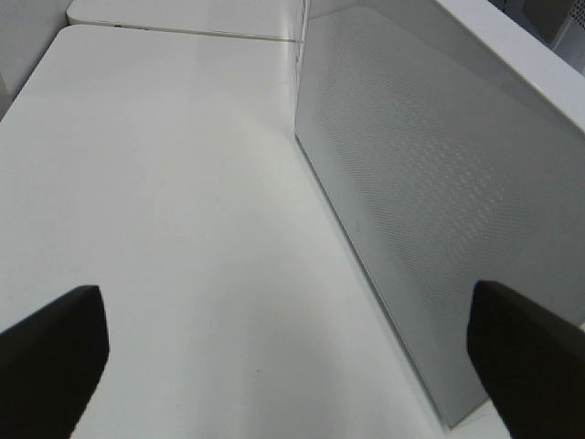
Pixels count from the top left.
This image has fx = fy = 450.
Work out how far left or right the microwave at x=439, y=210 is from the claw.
0.100 m right
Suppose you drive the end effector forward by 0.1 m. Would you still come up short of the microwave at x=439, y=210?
Yes
